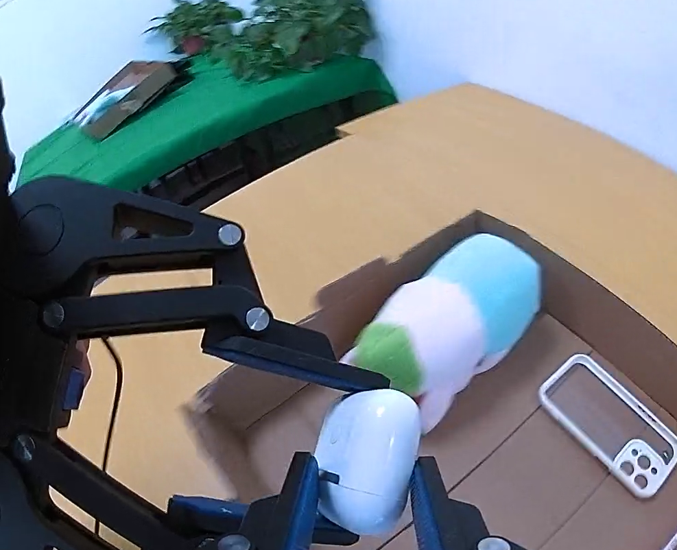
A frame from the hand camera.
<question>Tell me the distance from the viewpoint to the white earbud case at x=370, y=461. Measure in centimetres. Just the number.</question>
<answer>11.1</answer>
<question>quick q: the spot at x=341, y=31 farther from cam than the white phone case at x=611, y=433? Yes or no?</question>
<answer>yes</answer>
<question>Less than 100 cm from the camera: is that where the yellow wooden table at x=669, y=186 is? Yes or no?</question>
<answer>yes</answer>
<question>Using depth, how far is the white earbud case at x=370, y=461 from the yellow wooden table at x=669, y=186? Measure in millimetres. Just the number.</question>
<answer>748</answer>
